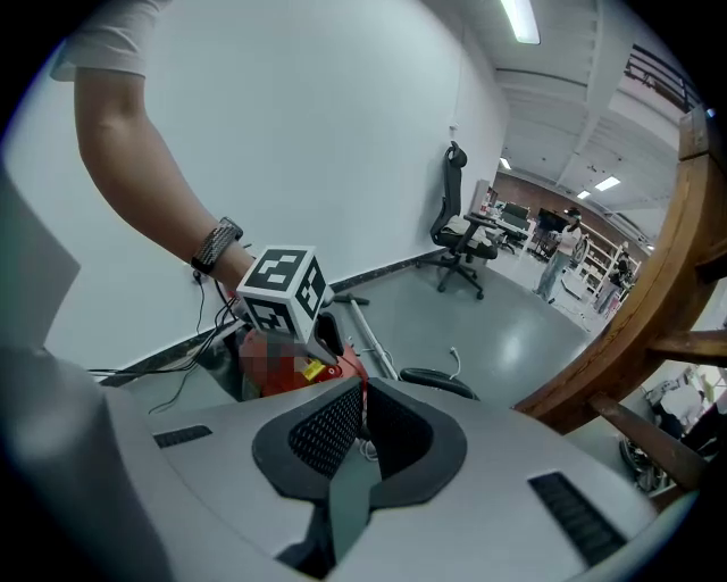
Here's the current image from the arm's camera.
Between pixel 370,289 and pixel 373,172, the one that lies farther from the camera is pixel 370,289.
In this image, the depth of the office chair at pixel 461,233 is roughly 115.9 cm.
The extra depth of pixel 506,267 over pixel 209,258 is 298.2 cm.
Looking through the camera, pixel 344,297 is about 109.5 cm away.
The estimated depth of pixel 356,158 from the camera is 73.4 cm.
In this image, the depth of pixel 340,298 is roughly 109.5 cm.
